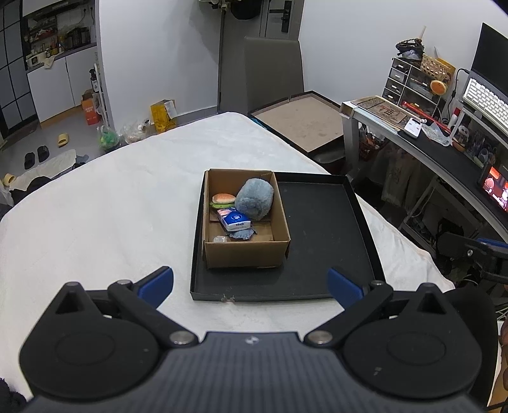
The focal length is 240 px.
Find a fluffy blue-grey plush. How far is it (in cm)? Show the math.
Pixel: (254, 198)
Opposite edges: (245, 214), (267, 181)
Apparent size = √((267 - 245)² + (214 - 181)²) = 40 px
Real size ≈ 8.5 cm
Depth = focal length × real size / apparent size = 240 × 8.5 / 40 = 51.0 cm
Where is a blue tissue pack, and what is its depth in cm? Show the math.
Pixel: (231, 220)
Opposite edges: (220, 221), (247, 216)
Apparent size = √((247 - 220)² + (221 - 216)²) = 27 px
Real size ≈ 5.8 cm
Depth = focal length × real size / apparent size = 240 × 5.8 / 27 = 51.6 cm
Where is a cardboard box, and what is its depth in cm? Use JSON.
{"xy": [267, 248], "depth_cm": 42.5}
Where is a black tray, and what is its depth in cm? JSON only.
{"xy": [316, 198], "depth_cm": 64.0}
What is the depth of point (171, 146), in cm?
77.7
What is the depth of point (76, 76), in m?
1.755
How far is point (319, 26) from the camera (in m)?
0.907
